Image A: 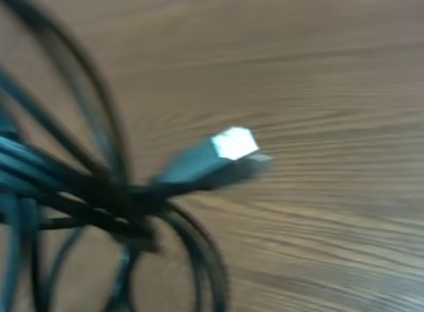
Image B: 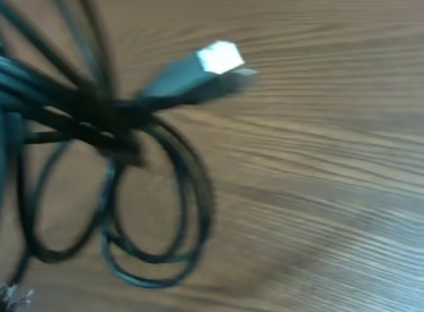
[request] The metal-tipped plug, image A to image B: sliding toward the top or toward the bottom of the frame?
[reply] Toward the top.
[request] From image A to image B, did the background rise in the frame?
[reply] Yes.
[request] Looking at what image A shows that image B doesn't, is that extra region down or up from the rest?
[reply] Up.
